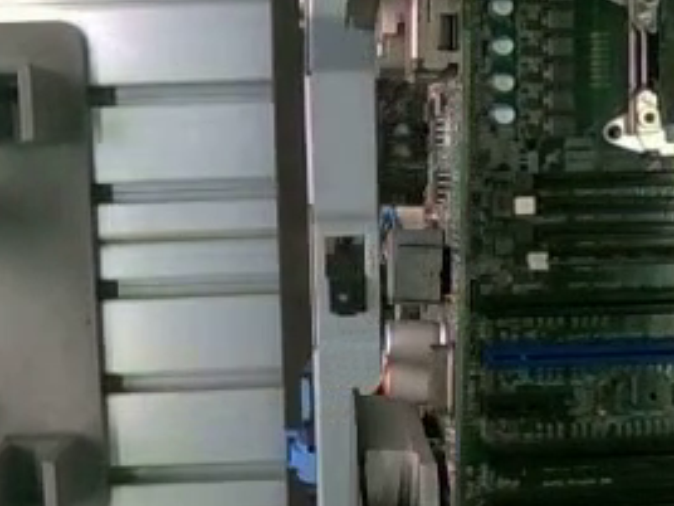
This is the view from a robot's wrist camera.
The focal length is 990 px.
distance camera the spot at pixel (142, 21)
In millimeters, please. 405 millimeters
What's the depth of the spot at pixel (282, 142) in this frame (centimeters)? 39.2 centimeters
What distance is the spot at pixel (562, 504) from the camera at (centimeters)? 40.2 centimeters
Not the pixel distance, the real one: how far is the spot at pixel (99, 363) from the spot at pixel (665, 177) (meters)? 0.243 meters
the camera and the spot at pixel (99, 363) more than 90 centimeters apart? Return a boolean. false
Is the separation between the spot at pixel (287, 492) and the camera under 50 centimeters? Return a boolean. true
